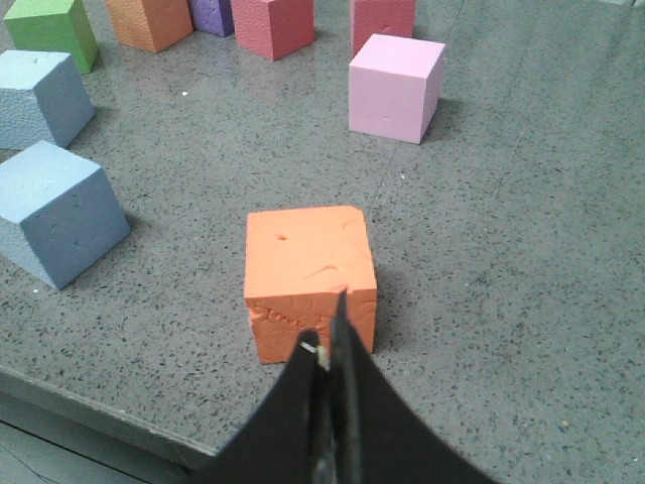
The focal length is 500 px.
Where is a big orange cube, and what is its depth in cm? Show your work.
Pixel: (307, 254)
Endpoints: (244, 290), (374, 274)
Size in the image = sqrt((374 - 244)**2 + (290 - 274)**2) = 131 px
Actual size ~ 6.2 cm
Distance = focal length * actual size / size in the image = 500 * 6.2 / 131 = 23.7 cm
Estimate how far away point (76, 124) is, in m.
0.433
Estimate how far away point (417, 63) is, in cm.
38.4
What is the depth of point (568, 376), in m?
0.262
